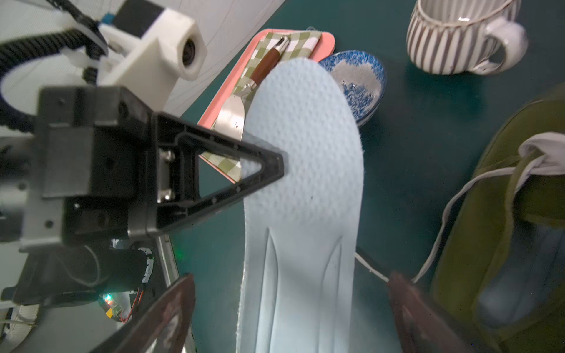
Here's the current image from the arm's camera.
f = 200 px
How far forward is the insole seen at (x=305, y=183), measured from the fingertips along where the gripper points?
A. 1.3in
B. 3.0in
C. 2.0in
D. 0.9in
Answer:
C.
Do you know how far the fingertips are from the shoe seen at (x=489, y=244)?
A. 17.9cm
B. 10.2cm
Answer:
A.
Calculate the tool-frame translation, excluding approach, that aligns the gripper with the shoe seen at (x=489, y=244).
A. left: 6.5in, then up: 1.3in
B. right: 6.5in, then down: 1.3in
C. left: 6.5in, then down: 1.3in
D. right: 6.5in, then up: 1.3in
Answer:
B.
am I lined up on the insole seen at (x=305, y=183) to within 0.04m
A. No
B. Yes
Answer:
B.
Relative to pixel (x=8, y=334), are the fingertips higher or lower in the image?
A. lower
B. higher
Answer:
B.
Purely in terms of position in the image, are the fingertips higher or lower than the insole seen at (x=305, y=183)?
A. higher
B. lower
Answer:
B.
